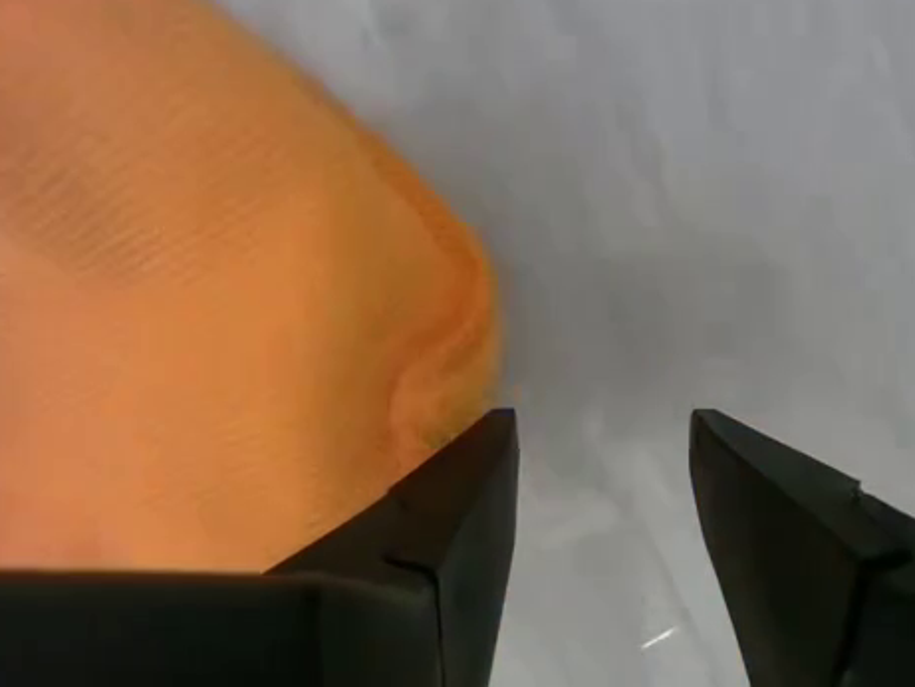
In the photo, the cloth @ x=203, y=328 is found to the left of the gripper.
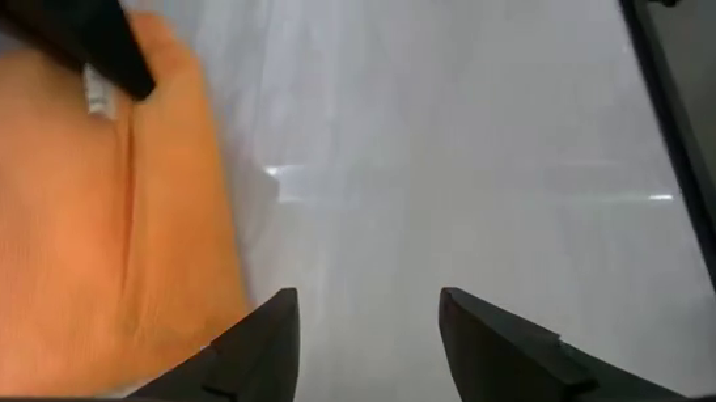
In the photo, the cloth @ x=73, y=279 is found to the left of the gripper.
